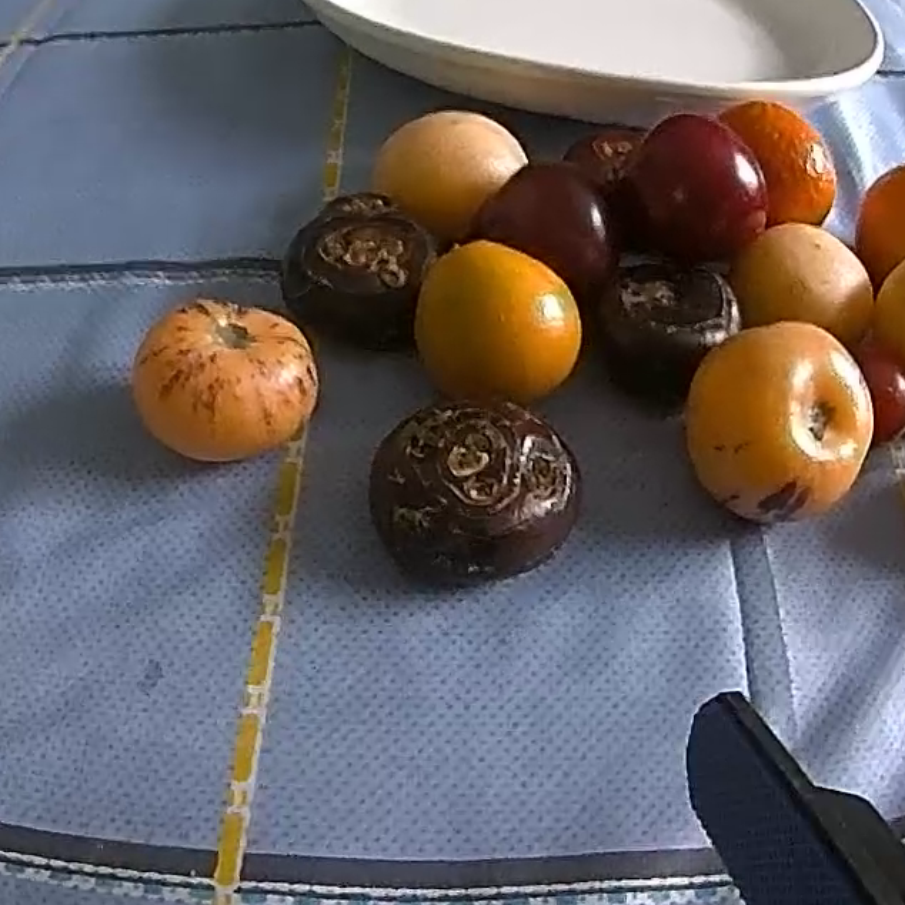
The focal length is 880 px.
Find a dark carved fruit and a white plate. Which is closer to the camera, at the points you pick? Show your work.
Dark carved fruit: pixel (470, 484), depth ~ 17.1 cm
White plate: pixel (588, 2), depth ~ 34.8 cm
Compare the depths: 17.1 < 34.8
Closer: dark carved fruit
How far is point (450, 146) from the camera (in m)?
0.231
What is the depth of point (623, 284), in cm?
20.8
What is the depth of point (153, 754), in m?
0.160
